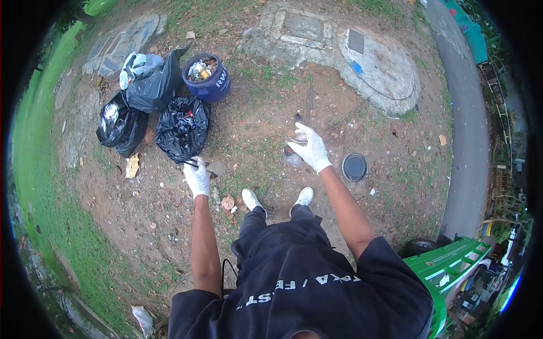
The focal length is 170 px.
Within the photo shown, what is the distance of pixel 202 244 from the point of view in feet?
1.376

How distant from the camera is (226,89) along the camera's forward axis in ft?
4.066

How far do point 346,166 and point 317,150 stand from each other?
1.131 m

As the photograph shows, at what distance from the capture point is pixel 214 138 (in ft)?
4.822

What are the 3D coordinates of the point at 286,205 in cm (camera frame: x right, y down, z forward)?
(10.7, 27.9, 153.9)

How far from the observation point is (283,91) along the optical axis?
4.796ft

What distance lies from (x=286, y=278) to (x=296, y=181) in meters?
1.279

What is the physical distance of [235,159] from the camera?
1482 millimetres

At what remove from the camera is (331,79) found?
4.852ft

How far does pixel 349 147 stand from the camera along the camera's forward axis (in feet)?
5.053

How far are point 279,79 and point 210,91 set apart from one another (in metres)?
0.668

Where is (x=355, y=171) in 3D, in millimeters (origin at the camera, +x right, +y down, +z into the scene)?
(778, -28, 1534)

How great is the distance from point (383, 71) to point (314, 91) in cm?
98.3

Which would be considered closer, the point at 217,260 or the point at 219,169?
the point at 217,260

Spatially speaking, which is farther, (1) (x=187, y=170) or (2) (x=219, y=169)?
(2) (x=219, y=169)

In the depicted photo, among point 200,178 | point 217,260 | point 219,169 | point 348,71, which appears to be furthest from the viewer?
point 348,71

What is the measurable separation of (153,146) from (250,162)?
1.041 m

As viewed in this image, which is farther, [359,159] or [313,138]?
[359,159]

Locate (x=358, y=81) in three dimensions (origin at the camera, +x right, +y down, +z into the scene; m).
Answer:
(0.857, -0.939, 1.428)

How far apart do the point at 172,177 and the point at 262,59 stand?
1.412 metres

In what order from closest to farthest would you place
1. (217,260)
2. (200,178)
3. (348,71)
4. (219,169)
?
1. (217,260)
2. (200,178)
3. (219,169)
4. (348,71)

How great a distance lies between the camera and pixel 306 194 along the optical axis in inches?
58.28

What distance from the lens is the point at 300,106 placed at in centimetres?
148.2
